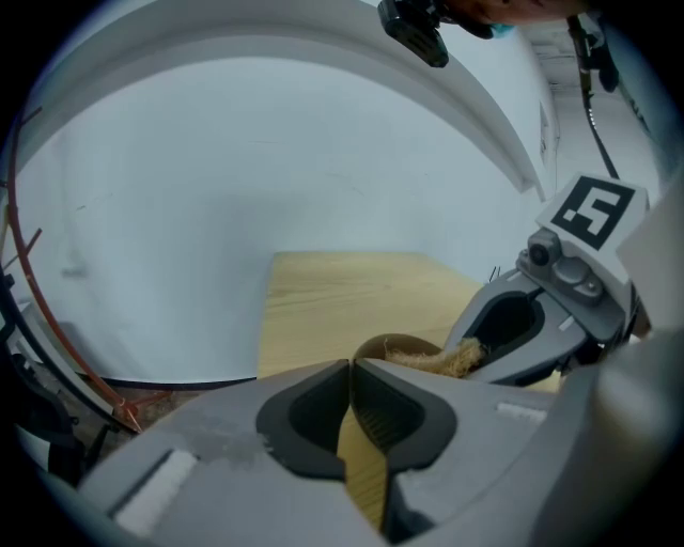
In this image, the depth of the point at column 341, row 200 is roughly 46 cm.
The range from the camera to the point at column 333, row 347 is 20 cm.
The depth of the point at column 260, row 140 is 31 cm.
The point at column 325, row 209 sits 46 cm from the camera.
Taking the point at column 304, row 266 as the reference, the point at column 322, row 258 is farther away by 6 cm.
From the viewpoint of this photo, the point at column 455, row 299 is 35 cm away.
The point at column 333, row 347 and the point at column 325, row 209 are 39 cm apart.
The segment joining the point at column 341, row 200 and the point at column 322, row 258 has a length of 19 cm.
